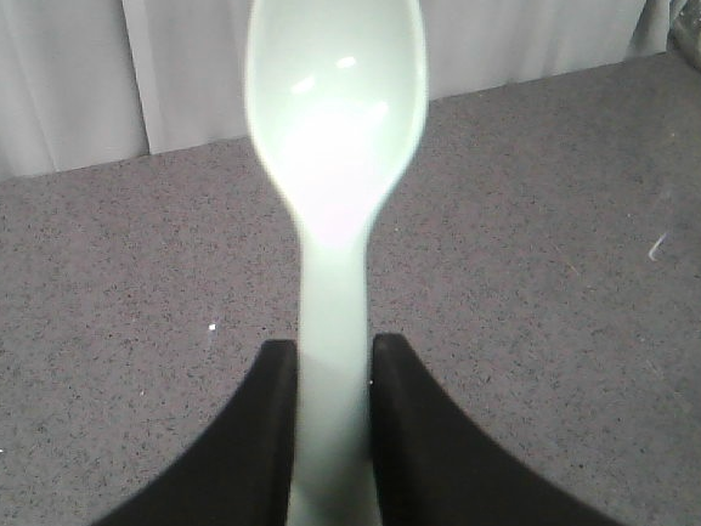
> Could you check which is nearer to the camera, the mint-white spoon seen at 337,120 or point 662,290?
mint-white spoon seen at 337,120
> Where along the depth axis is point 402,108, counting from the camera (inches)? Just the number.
5.5
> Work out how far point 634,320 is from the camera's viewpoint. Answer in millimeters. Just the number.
609
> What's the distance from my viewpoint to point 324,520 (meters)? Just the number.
0.119
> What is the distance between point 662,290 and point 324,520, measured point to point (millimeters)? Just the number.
609
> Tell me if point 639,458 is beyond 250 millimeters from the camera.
Yes
